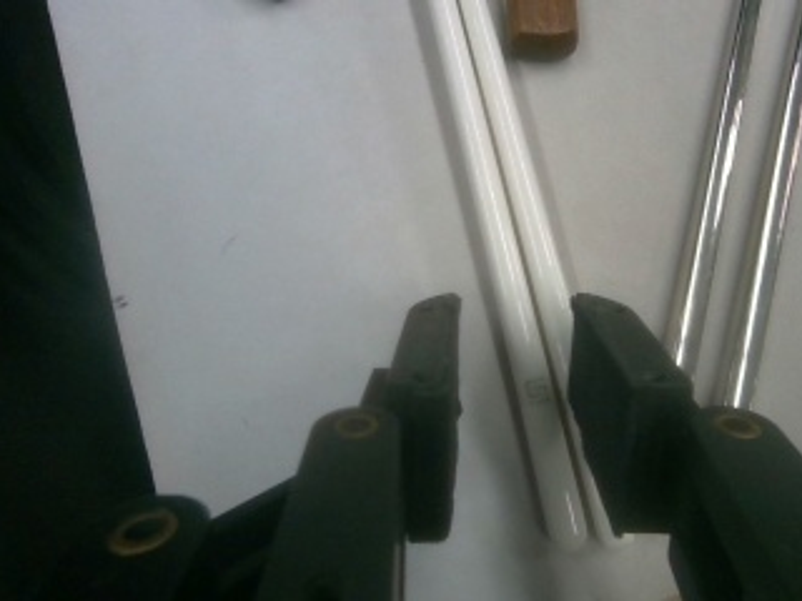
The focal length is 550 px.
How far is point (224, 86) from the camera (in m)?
0.13
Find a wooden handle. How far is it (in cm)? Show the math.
Pixel: (545, 23)
Endpoints: (510, 30), (577, 30)
Span in the image = 577 − 510 = 67 px
True span ≈ 1.5 cm
Depth = focal length × true span / span in the image = 550 × 1.5 / 67 = 12.3 cm
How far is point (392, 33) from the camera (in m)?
0.13
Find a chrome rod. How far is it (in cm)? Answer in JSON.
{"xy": [735, 384], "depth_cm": 12.0}
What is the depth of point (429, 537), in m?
0.08
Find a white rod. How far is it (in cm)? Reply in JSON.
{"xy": [540, 414], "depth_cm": 11.9}
